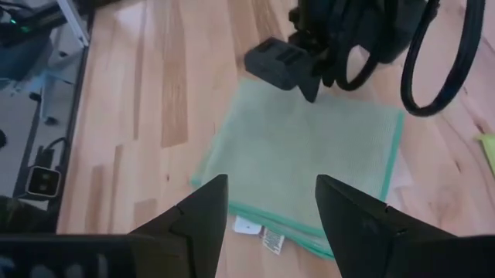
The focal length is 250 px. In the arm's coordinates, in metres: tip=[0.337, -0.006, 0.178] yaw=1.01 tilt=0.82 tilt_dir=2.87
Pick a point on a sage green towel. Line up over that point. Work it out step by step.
Sage green towel: pixel (289, 139)
Going straight down, the gripper lands at: (308, 224)
Error right in the image: about -0.015 m
Error up in the image: about 0.105 m
Image right, in the arm's axes = (cos(yaw), sin(yaw)) = (cos(1.01), sin(1.01)) = (0.532, 0.847)
Image up, in the arm's axes = (-sin(yaw), cos(yaw)) = (-0.847, 0.532)
Move = error right * image right + error up * image up = -0.015 * (0.532, 0.847) + 0.105 * (-0.847, 0.532) = (-0.097, 0.043) m
Target = tip + move = (0.337, -0.006) + (-0.097, 0.043) = (0.240, 0.037) m
Length of the move = sqrt((-0.097)^2 + 0.043^2) = 0.106 m
Lined up to begin with (within 0.02 m)? 0.106 >= 0.02, so no
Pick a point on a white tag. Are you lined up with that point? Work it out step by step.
White tag: pixel (274, 239)
Going straight down, the gripper lands at: (308, 224)
Error right in the image: about -0.040 m
Error up in the image: about -0.015 m
Image right, in the arm's axes = (cos(yaw), sin(yaw)) = (cos(1.01), sin(1.01)) = (0.532, 0.847)
Image up, in the arm's axes = (-sin(yaw), cos(yaw)) = (-0.847, 0.532)
Move = error right * image right + error up * image up = -0.040 * (0.532, 0.847) + (-0.015) * (-0.847, 0.532) = (-0.009, -0.042) m
Target = tip + move = (0.337, -0.006) + (-0.009, -0.042) = (0.328, -0.048) m
Length of the move = sqrt((-0.009)^2 + (-0.042)^2) = 0.043 m
Lined up (within 0.02 m)? 0.043 >= 0.02, so no
